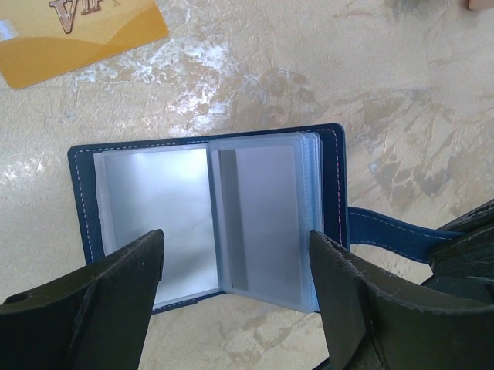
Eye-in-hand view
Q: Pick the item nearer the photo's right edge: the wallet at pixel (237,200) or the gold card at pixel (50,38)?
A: the wallet
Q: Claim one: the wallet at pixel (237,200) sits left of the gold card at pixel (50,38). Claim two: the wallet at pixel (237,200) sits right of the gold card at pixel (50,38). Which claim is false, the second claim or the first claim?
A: the first claim
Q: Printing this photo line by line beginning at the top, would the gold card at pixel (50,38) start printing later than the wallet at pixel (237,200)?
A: no
